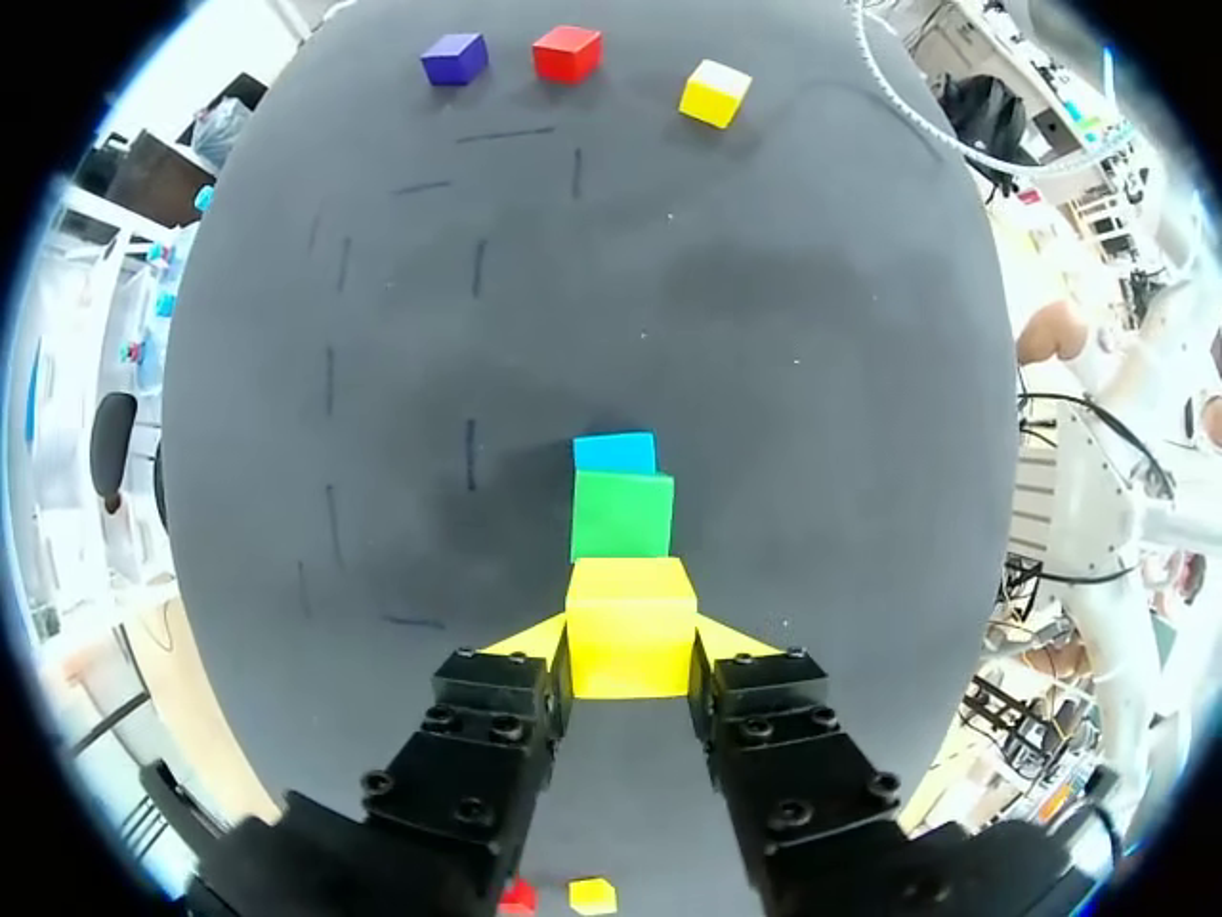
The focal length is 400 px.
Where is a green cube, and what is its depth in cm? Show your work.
Location: (621, 511)
Edges: (574, 515), (671, 520)
Apparent size = √((671 − 574)² + (520 − 515)²) = 97 px
Physical size ≈ 3.0 cm
Depth = focal length × physical size / apparent size = 400 × 3.0 / 97 = 12.4 cm
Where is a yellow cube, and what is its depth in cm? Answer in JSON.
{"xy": [631, 606], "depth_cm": 9.4}
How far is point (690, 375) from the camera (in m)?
0.181
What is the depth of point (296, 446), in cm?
16.4
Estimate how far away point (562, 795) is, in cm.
19.3
